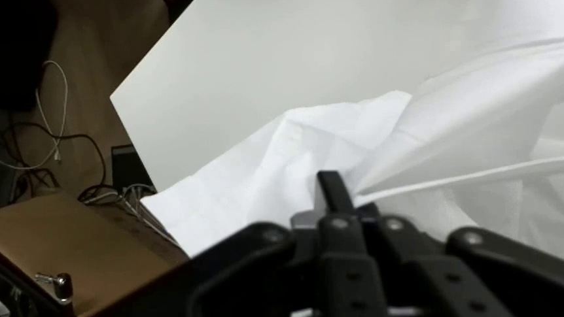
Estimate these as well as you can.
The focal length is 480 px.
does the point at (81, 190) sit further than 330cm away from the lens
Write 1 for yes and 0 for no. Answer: 0
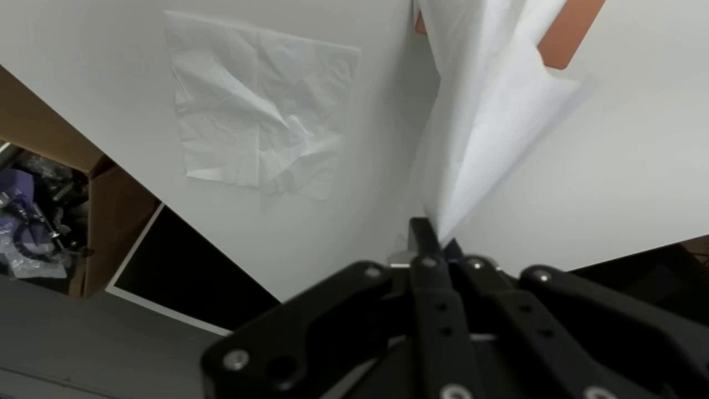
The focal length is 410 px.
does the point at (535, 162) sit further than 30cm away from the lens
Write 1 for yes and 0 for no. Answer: 1
